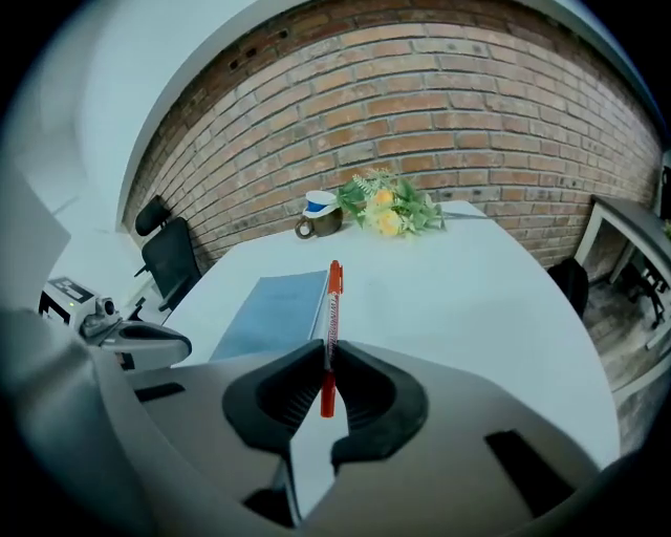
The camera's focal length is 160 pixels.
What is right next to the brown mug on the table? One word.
Flowers
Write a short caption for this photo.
A gripper holds a red marker above a white table by a brick wall.
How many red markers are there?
Just one
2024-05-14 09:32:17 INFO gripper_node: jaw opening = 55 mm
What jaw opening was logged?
The logged jaw opening was 55 mm.
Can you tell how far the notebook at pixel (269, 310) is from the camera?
229 millimetres.
